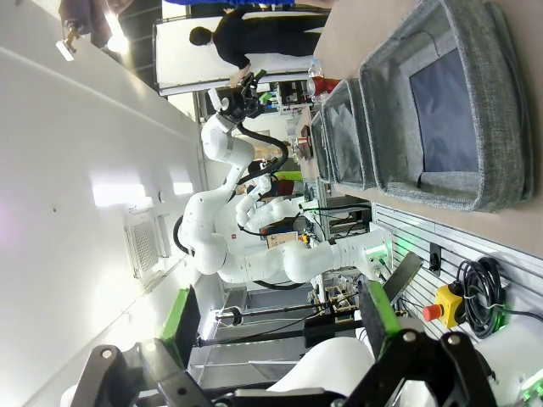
**How far back from the lens is pixel column 387, row 63? Use metres. No need to be exact.**
Maybe 0.4 meters.

**Compare pixel column 215, row 173 with pixel column 69, row 133: which one is closer to the camera?**
That would be pixel column 69, row 133.

**What's the extra depth of pixel column 70, row 103 beyond pixel column 431, row 293? Use metres. No need to be exact.**
By about 1.3 meters.

**Okay, how far behind pixel column 40, row 87 does pixel column 168, row 302 sit? Use metres. No need to be exact.**
1.8 meters behind.

**Checking: how far is pixel column 69, row 133 from pixel column 215, row 173? Use metres. No need to be exact.**
Roughly 3.9 meters.

**How far is pixel column 40, row 87 located from pixel column 431, row 293? Use metres. No need to be exact.**
I'd say 2.5 meters.

